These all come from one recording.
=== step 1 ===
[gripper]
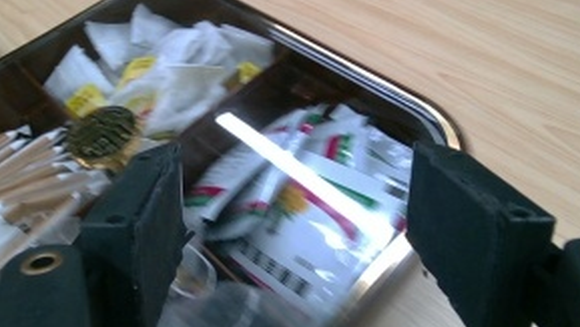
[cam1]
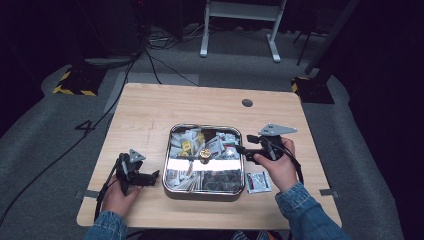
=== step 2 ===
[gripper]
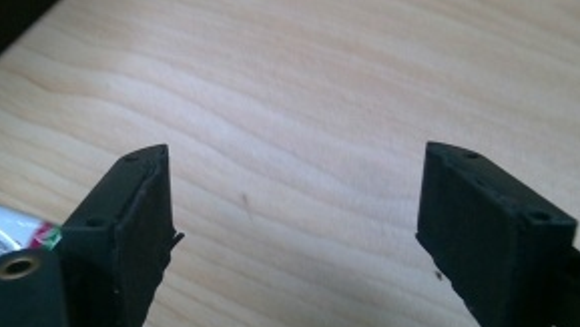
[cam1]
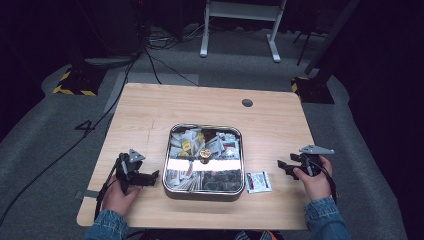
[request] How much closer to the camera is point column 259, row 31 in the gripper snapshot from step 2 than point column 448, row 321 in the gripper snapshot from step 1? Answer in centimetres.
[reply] 3.7 cm
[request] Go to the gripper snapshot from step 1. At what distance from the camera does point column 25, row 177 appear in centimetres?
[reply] 21.9 cm
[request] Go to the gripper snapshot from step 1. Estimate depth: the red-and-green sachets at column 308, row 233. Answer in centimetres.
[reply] 19.9 cm
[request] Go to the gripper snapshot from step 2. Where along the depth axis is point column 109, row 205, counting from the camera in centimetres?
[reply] 7.2 cm
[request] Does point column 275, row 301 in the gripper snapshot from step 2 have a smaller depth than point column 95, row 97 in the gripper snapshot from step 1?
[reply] yes
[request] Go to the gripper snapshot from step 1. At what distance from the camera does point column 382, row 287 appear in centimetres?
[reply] 17.5 cm
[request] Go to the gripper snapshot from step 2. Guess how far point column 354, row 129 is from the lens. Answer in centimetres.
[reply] 16.0 cm
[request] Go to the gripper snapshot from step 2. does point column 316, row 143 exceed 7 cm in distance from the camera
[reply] yes
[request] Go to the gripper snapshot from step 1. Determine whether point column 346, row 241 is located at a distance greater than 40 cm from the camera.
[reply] no
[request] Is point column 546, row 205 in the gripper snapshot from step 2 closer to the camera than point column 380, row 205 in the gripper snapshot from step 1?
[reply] yes
